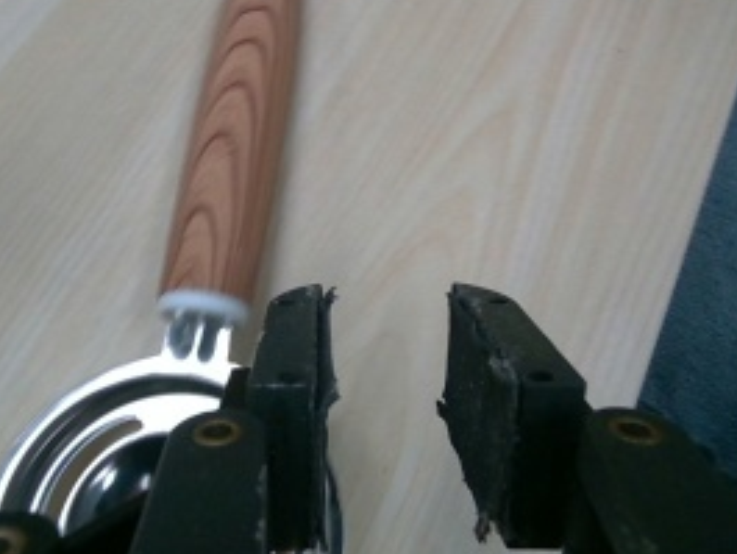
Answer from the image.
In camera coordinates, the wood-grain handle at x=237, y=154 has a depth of 16.1 centimeters.
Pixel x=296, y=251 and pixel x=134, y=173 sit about 5.0 centimeters from each other.
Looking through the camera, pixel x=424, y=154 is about 18.6 centimeters away.
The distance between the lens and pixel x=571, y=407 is 7.5 centimeters.
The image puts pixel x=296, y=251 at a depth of 16.5 centimeters.
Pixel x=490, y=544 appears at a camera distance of 14.6 centimeters.
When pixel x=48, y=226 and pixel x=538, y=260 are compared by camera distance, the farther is pixel x=538, y=260.
